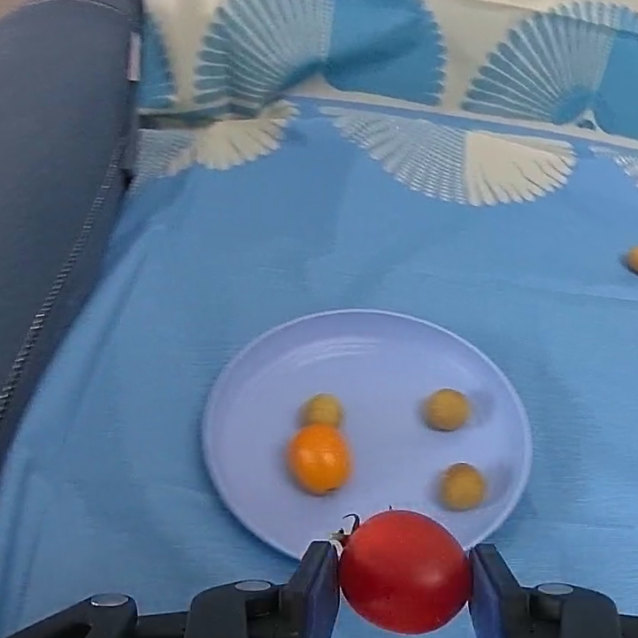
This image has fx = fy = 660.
Query: Check this for me: is the red tomato seen at (x=403, y=572) narrower than 60 mm?
[A] No [B] Yes
Result: B
Query: Destination is the plate seen at (x=379, y=361). Moving the red tomato seen at (x=403, y=572) there: closer to the camera or farther from the camera?
[A] closer [B] farther
Result: B
Query: As the frame is displayed, does the plate seen at (x=379, y=361) sit down or up from the red tomato seen at (x=403, y=572)?
[A] down [B] up
Result: B
